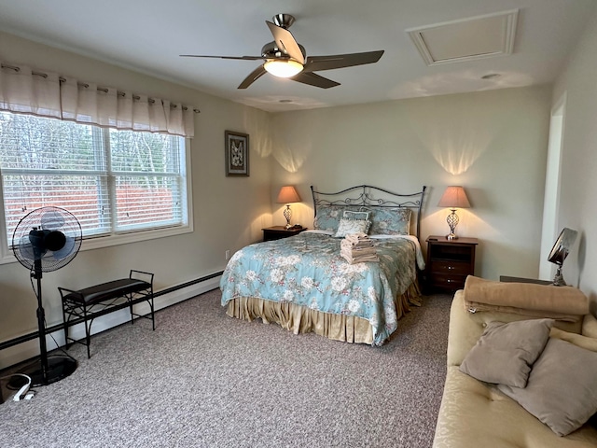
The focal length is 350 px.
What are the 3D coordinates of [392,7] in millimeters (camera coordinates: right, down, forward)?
(611, -1408, 2287)

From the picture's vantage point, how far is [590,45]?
2.35m

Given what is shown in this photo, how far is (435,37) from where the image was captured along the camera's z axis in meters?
2.73

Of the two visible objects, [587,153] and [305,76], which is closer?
[587,153]

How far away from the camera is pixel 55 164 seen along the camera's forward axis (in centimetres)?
295

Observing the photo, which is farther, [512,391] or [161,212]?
[161,212]

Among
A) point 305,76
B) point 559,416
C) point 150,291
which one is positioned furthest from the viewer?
point 150,291

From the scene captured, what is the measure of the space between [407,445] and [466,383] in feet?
1.73

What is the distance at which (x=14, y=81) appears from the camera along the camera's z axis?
8.61 feet

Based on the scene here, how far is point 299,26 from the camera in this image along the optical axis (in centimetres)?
256

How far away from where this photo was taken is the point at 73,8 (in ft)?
7.57

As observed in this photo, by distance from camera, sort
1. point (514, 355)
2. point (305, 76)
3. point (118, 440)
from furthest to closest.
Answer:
point (305, 76) → point (118, 440) → point (514, 355)

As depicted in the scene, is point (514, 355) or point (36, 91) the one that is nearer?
point (514, 355)

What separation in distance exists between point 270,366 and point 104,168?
2392mm

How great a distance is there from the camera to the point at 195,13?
7.82 feet

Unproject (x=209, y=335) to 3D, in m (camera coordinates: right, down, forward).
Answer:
(-0.82, 1.02, 3.21)

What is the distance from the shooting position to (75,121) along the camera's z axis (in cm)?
301

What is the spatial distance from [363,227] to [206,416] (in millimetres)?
2966

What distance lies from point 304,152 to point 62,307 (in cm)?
377

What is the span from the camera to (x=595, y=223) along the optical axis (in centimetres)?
201

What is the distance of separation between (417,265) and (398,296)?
0.98 metres

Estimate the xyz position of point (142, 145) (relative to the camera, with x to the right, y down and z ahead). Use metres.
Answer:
(-1.65, -0.83, 3.71)

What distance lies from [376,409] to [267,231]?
3.51 meters
